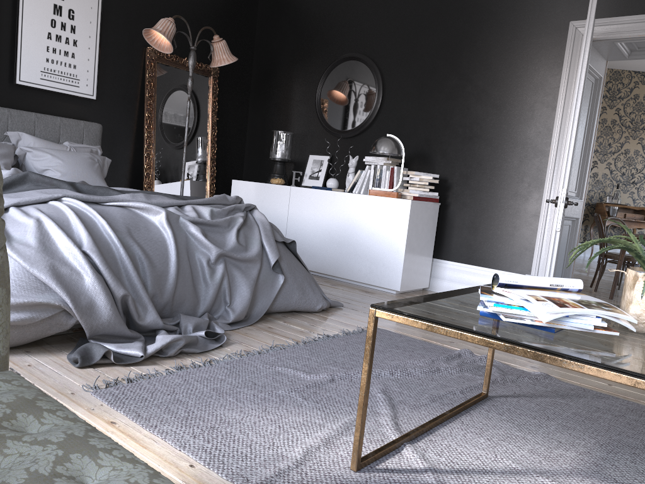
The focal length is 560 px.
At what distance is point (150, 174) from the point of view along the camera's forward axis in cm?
608

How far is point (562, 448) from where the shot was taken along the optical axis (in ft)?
7.18

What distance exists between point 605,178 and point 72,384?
38.4 ft

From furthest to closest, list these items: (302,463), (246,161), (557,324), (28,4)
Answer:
(246,161) → (28,4) → (302,463) → (557,324)

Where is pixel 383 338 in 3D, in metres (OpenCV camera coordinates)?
(0.39, 0.54, 3.56)

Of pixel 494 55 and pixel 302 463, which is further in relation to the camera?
pixel 494 55

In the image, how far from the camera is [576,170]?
518cm

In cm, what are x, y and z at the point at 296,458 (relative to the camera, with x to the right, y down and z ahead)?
(-8, 68, 186)

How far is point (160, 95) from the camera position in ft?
20.1

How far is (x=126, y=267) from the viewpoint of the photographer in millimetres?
2935

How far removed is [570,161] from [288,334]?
2252 mm

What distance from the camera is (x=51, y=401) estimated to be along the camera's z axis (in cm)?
113

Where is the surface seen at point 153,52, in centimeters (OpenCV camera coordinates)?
(-181, -214, 597)

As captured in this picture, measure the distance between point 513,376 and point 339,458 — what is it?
145 centimetres

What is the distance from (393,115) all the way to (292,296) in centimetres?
281

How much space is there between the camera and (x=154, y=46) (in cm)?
545

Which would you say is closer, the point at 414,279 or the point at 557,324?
the point at 557,324

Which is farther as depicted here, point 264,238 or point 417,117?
point 417,117

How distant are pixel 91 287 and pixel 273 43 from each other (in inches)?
199

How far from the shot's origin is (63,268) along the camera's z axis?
270cm

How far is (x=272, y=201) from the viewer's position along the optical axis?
20.0 ft

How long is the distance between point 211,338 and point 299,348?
0.49 m

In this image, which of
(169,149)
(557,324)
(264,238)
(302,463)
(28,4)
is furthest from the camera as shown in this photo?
(169,149)
